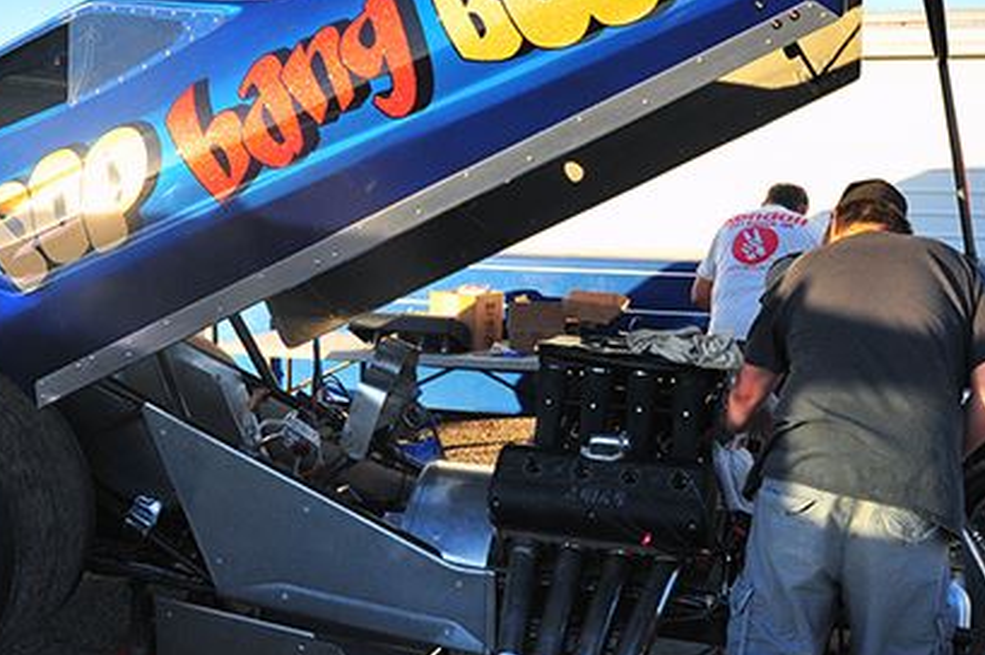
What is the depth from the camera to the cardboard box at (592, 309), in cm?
690.6
